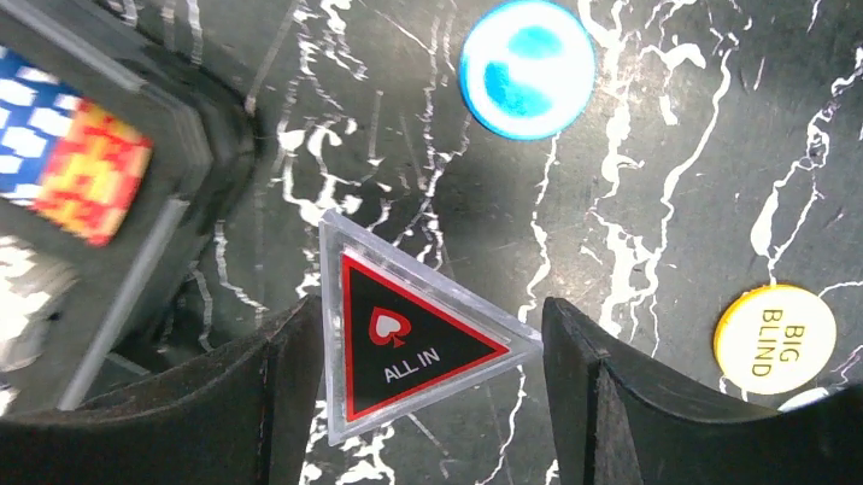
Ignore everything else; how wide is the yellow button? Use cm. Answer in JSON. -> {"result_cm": 4.9}
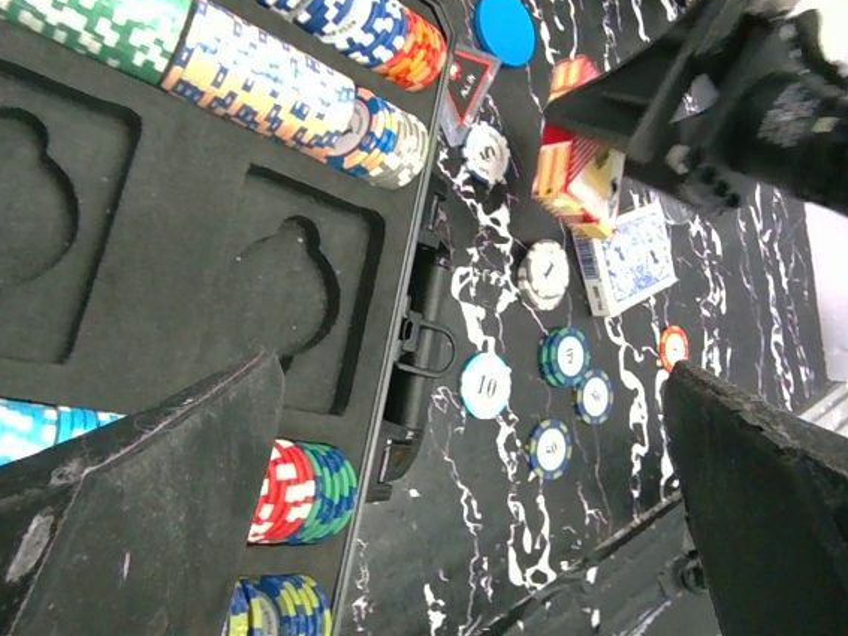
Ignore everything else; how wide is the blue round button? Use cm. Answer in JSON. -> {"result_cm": 4.9}
